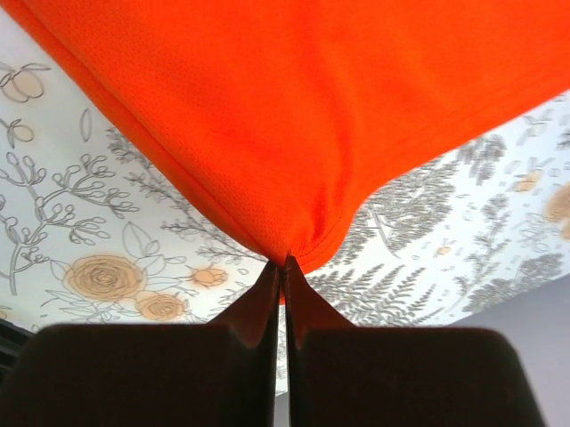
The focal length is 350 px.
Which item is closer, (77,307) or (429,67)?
(429,67)

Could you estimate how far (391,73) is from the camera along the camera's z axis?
0.497ft

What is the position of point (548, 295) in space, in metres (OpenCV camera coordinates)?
(0.256, 0.077, 0.337)

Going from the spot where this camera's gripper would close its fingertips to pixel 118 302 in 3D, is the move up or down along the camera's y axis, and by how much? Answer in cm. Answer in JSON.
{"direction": "down", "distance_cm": 3.2}

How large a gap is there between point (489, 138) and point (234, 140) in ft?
0.446

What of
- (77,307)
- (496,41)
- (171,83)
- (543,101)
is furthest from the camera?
(77,307)

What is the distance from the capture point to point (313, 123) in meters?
0.155

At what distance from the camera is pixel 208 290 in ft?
0.714

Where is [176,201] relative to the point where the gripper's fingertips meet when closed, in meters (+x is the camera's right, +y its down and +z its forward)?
(-0.051, -0.027, 0.020)

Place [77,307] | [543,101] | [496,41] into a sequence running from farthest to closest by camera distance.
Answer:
[77,307], [543,101], [496,41]

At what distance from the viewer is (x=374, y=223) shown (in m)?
0.210

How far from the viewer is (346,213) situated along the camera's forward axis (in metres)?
0.188

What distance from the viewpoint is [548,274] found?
30.4 cm

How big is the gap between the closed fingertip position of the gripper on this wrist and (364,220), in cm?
7.6

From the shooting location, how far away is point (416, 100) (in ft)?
0.531

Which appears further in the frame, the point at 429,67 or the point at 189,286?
the point at 189,286

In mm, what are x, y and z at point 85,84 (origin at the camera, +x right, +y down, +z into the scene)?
(-72, -48, 124)

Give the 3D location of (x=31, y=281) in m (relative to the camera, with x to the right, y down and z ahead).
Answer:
(-0.133, 0.034, 0.182)

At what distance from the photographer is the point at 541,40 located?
0.510ft

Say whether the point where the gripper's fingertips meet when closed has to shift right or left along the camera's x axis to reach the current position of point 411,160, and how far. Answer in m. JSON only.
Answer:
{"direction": "right", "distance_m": 0.067}

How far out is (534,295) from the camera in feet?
1.082

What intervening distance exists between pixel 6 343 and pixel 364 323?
0.810 ft

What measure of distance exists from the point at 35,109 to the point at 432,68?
162 millimetres

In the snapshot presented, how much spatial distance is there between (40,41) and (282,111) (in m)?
0.088

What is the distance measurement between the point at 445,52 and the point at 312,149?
0.232 feet

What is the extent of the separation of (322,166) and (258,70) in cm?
5.3

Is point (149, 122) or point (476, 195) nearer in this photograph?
point (149, 122)
